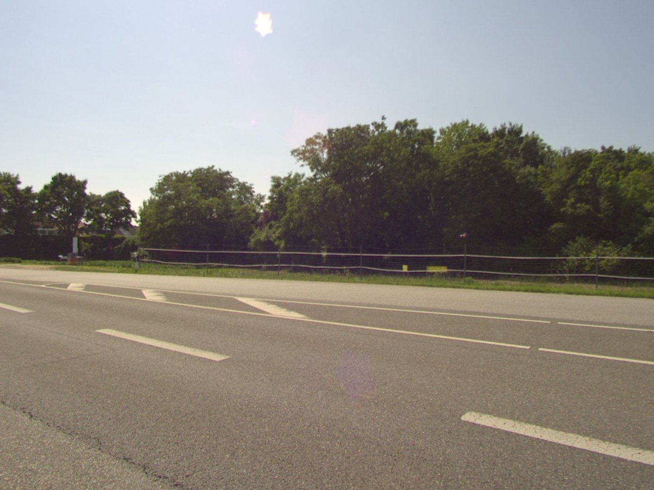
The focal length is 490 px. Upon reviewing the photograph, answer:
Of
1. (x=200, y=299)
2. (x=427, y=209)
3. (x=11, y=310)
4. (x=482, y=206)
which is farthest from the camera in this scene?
(x=427, y=209)

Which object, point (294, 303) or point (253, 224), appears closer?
point (294, 303)

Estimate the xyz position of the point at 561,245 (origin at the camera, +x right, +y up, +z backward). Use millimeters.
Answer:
(18909, 47, -41926)

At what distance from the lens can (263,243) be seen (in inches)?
2389

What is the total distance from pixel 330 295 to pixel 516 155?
4743 cm

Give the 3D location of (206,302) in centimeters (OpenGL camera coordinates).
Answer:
(-280, -130, -1105)

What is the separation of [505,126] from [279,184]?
26.3m

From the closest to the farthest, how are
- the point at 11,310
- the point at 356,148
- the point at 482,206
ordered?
the point at 11,310 → the point at 482,206 → the point at 356,148

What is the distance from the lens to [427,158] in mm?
51032

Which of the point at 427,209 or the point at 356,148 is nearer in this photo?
the point at 356,148

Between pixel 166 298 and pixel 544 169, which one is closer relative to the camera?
pixel 166 298

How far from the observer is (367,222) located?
50074mm

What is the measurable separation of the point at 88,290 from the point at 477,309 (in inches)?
420

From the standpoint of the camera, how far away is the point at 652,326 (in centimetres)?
798

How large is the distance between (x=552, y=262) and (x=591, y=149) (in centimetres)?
990

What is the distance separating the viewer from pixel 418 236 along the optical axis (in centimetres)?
5179

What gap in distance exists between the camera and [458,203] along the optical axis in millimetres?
45900

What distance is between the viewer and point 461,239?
142ft

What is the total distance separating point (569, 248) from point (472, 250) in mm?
7339

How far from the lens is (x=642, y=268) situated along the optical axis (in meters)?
37.8

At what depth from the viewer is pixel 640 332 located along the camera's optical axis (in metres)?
7.68

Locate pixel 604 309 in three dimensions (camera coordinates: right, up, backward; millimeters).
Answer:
(5536, -1255, -10479)

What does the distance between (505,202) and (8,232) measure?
243 feet
